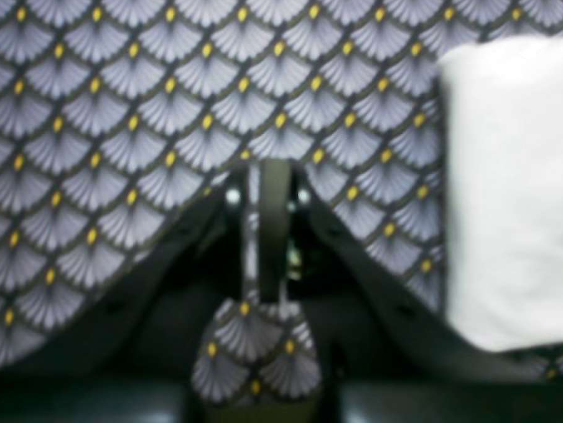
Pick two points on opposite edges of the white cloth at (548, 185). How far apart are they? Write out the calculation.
True size ≈ 13.9 cm
Edges: (544, 38), (554, 343)
Size in the image = √((554 − 544)² + (343 − 38)²) = 305 px
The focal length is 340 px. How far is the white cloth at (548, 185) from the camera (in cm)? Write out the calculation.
Distance from the camera = focal length × true size ÷ size in the image = 340 × 13.9 ÷ 305 = 15.5 cm
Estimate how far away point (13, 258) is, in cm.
17.0
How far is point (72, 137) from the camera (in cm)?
17.5
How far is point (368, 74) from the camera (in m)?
0.180
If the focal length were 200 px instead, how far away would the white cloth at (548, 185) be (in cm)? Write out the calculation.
Distance from the camera = focal length × true size ÷ size in the image = 200 × 13.9 ÷ 305 = 9.1 cm
